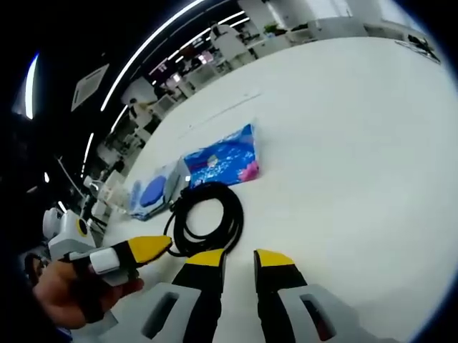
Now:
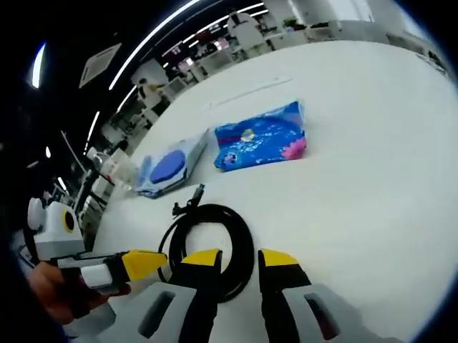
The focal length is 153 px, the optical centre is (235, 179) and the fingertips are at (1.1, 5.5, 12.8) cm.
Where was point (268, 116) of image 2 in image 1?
[229, 140]
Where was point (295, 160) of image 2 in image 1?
[250, 181]
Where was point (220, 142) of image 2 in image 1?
[190, 169]
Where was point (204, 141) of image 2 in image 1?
[178, 168]
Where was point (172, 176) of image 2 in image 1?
[156, 200]
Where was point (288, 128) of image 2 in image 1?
[245, 150]
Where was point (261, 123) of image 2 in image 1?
[223, 148]
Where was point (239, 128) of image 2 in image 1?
[204, 155]
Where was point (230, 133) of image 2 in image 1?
[197, 160]
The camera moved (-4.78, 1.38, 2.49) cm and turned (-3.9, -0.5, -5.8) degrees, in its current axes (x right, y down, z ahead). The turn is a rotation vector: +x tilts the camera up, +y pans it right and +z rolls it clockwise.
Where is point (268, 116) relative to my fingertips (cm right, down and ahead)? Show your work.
In image 1: (229, 140)
Lens distortion: too large to triangulate
Depth ≈ 19.8 cm
Right of the camera ≈ 4.6 cm
Down from the camera ≈ -8.8 cm
From the fingertips = (right, down, depth) - fingertips = (4.6, -8.8, 19.8) - (1.1, 5.5, 12.8) = (3.5, -14.3, 7.0) cm
Between the fingers? no
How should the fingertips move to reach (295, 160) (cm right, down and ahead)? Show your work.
In image 1: (250, 181)
Lens distortion: too large to triangulate
Depth ≈ 16.3 cm
Right of the camera ≈ 6.8 cm
Down from the camera ≈ -2.1 cm
From the fingertips = (right, down, depth) - fingertips = (6.8, -2.1, 16.3) - (1.1, 5.5, 12.8) = (5.7, -7.6, 3.5) cm
Between the fingers? no
